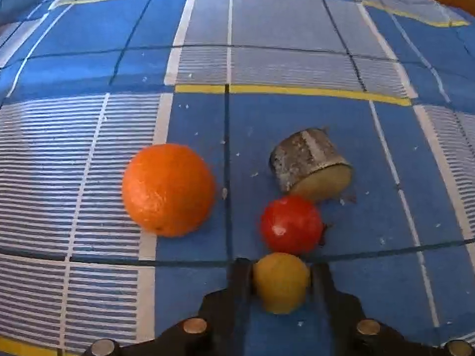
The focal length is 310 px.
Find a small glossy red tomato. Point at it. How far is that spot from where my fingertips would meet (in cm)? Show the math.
Where the fingertips would meet: pixel (278, 267), depth ≈ 13.1 cm
Small glossy red tomato: pixel (291, 226), depth ≈ 12.2 cm
Ahead = object depth − fingertip depth = 12.2 − 13.1 = -0.9 cm
Right of the fingertips ≈ 0.5 cm
Down from the fingertips ≈ -2.0 cm
Total distance = √(ahead² + right² + down²) = √((-0.9)² + 0.5² + (-2.0)²) = 2.2 cm
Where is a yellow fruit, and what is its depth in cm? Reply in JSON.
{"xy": [280, 275], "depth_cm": 10.7}
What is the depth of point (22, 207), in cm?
11.9
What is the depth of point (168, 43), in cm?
20.0
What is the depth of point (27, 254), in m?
0.109
